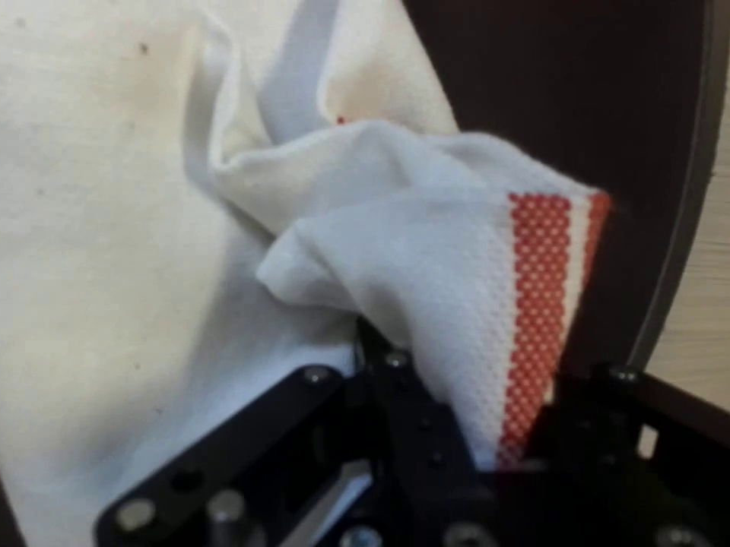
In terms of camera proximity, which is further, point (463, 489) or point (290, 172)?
point (290, 172)

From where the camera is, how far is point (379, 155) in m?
0.128

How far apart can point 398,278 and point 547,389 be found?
0.117 ft

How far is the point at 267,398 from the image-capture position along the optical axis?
4.36 inches

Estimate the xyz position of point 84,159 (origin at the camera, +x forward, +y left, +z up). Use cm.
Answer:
(12.4, 6.5, 2.6)

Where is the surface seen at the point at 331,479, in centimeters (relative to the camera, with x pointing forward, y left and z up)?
(12.1, 0.7, -4.5)

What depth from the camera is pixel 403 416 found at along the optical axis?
102 millimetres

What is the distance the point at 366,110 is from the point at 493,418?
0.268 ft

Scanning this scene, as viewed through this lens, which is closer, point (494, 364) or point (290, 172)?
point (494, 364)

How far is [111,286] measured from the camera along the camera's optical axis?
0.444ft

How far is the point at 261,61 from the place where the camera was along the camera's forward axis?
0.457 ft

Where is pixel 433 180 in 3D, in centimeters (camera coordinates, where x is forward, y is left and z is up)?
(11.8, -1.4, 1.9)

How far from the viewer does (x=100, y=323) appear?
136 mm

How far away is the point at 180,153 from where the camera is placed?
0.454 ft

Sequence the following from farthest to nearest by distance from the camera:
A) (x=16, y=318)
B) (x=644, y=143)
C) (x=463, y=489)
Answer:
1. (x=644, y=143)
2. (x=16, y=318)
3. (x=463, y=489)

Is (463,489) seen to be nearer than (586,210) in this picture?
Yes

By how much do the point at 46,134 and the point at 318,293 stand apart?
0.074 meters

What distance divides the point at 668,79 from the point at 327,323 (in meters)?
0.143

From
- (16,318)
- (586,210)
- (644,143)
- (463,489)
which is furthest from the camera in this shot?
(644,143)

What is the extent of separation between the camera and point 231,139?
0.138 m

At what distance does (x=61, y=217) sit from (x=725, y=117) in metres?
0.228

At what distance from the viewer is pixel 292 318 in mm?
157

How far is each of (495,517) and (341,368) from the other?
84 mm
